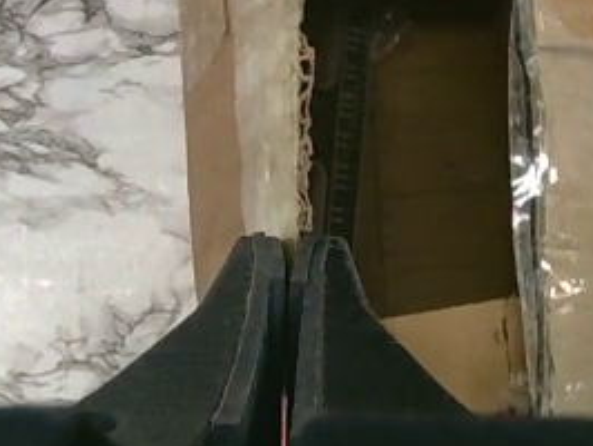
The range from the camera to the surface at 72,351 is 15.8 inches.
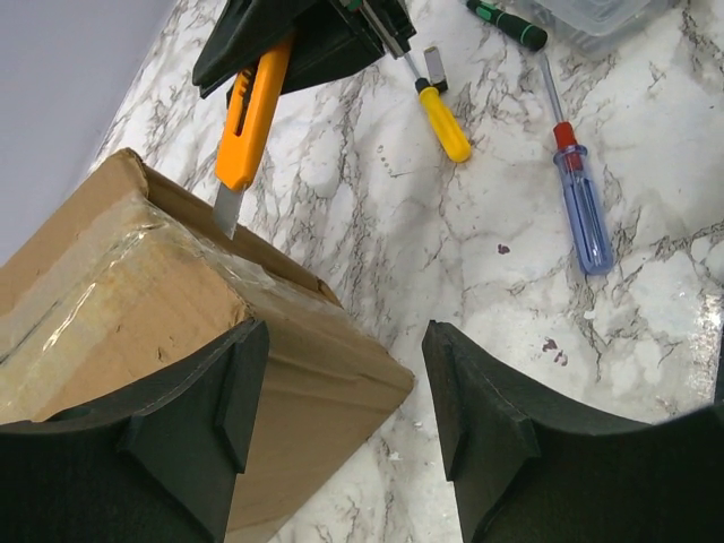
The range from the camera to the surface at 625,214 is 12.3 inches.
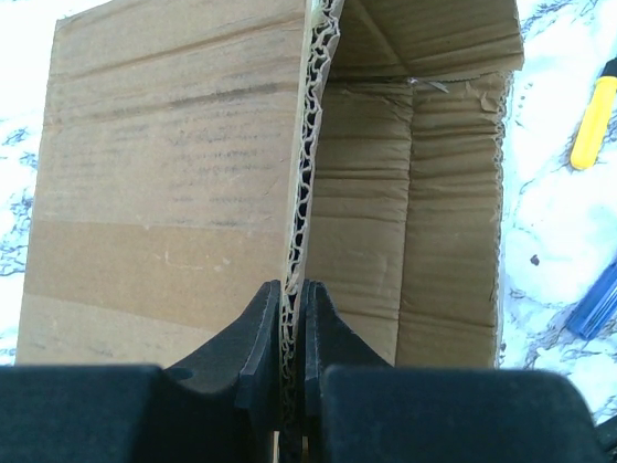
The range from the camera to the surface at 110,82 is 9.4 inches.
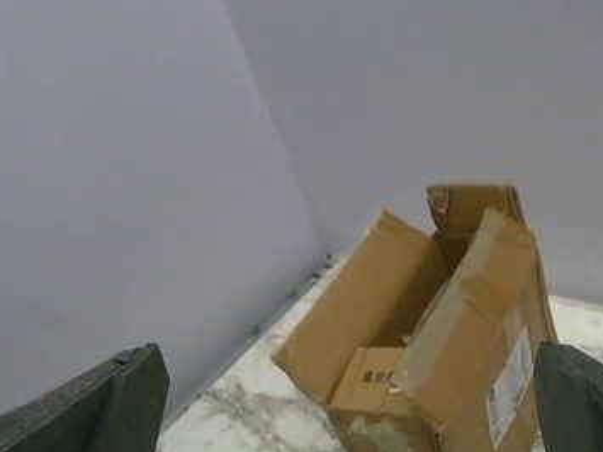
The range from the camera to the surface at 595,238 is 33.4 inches.
